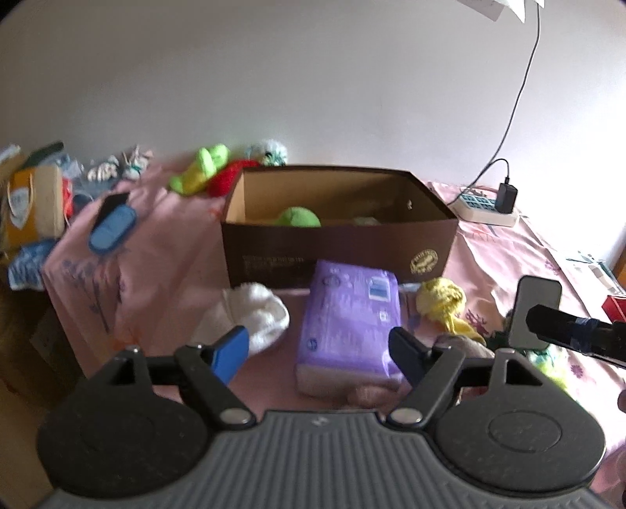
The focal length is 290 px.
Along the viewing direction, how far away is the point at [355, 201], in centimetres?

The point at [355, 201] sits about 55.6 cm away.

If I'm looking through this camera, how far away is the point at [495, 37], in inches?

20.5 in, roughly.

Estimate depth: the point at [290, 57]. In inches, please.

23.9 in, roughly.

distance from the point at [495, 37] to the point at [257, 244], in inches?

~33.0 in

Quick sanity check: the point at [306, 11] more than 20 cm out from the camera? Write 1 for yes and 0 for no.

1

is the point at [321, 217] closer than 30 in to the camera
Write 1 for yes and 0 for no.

1

